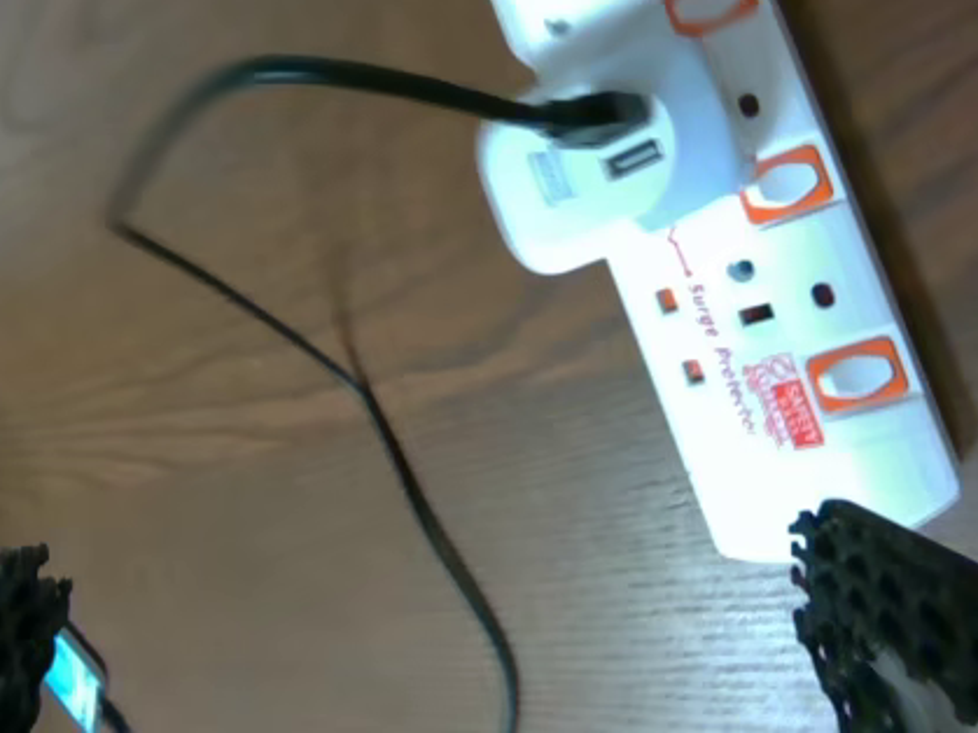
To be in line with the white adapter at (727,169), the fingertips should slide 7.9 centimetres to the right.
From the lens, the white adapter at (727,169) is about 18.3 centimetres away.
